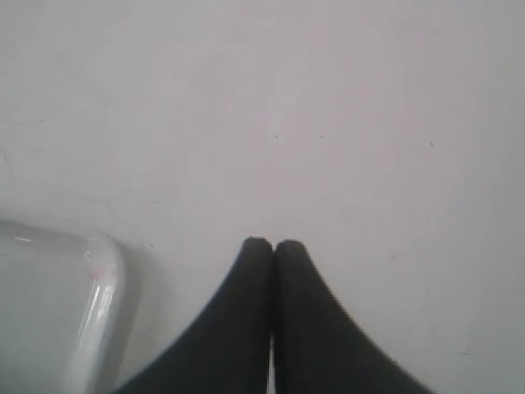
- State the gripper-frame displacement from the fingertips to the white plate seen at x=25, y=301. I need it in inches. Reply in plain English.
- 5.4 inches to the left, 4.6 inches down and 5.8 inches forward to reach the white plate.
